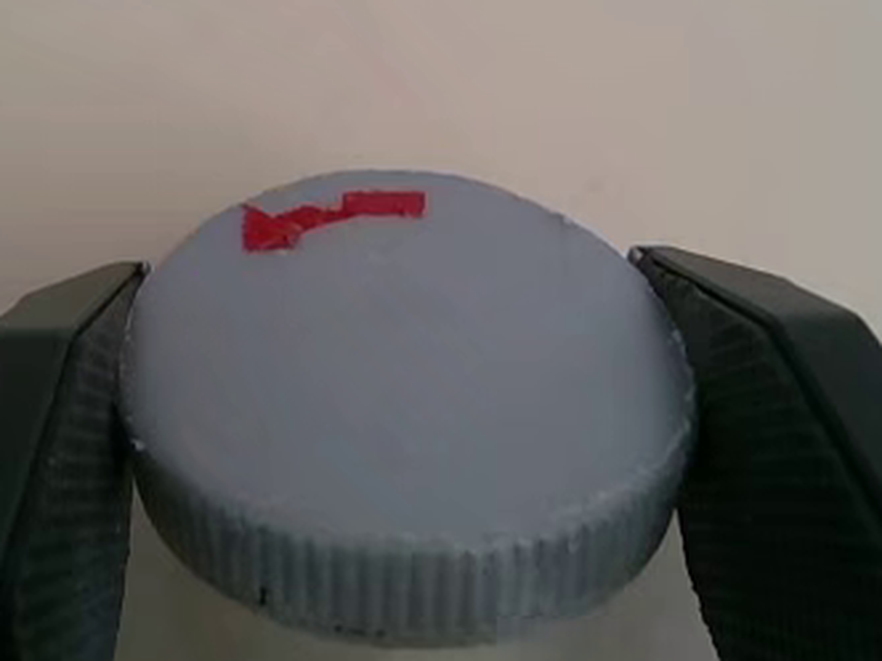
Q1. Determine whether the lid is narrower than 74 millimetres. Answer in JSON.
A1. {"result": true}

Q2. So how far away from us is the lid in this picture in mm? Answer in JSON.
A2. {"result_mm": 79}

